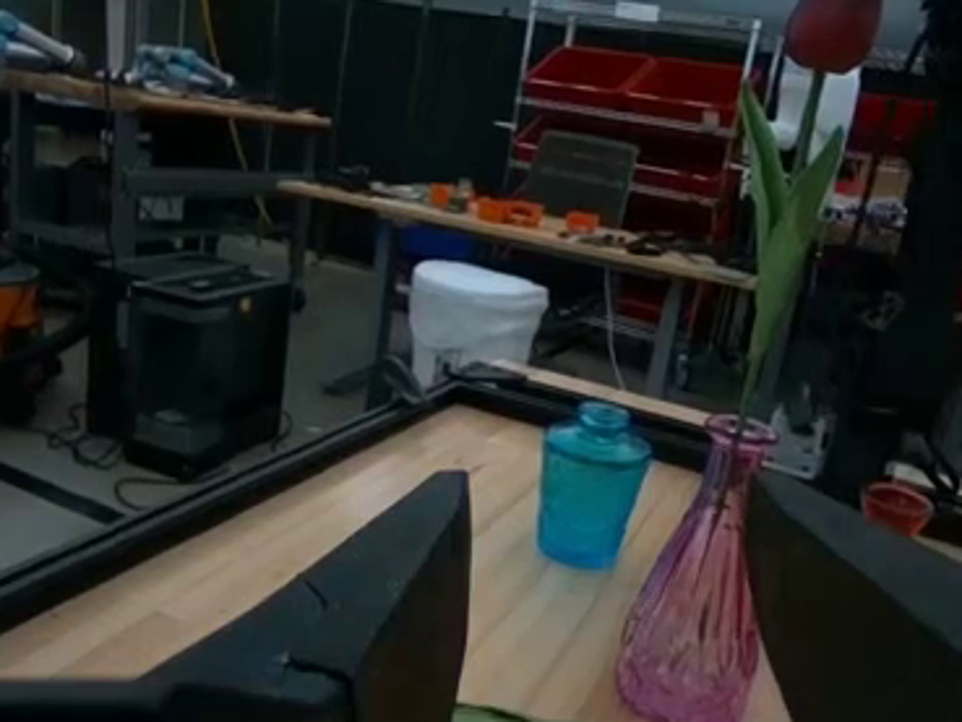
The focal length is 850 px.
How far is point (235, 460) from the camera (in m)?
2.509
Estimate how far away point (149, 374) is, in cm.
236.6
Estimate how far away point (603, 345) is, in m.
3.524
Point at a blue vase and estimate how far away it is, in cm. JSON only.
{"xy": [593, 488], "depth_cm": 52.0}
